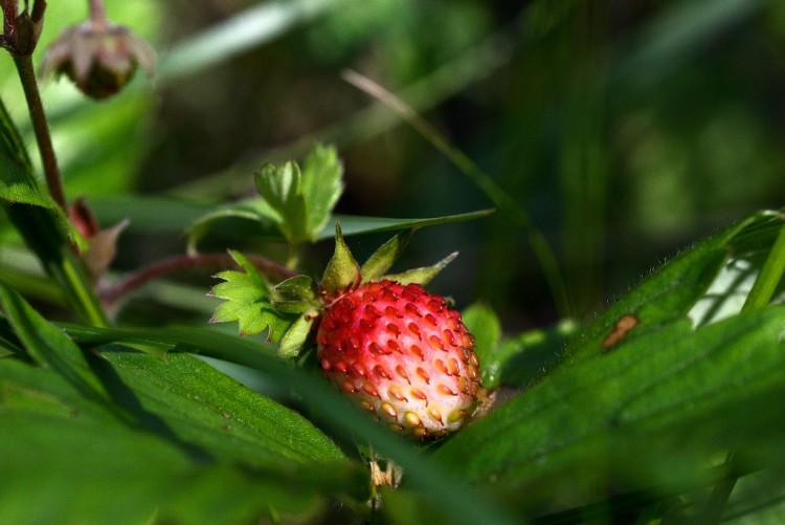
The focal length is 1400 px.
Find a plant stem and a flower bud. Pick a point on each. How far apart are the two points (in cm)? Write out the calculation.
Plant stem: pixel (186, 264), depth ≈ 13.0 cm
Flower bud: pixel (98, 57), depth ≈ 12.9 cm
Offset in the image plane ≈ 2.1 cm
Depth offset = 13.0 − 12.9 = 0.1 cm
Distance = √(offset in the image plane² + depth offset²) = √(2.1² + 0.1²) = 2.1 cm
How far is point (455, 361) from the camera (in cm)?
10.7
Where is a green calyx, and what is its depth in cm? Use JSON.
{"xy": [305, 294], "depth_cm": 11.3}
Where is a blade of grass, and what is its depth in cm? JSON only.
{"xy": [476, 179], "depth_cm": 14.1}
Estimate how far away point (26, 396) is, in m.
0.092
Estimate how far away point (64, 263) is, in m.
0.128
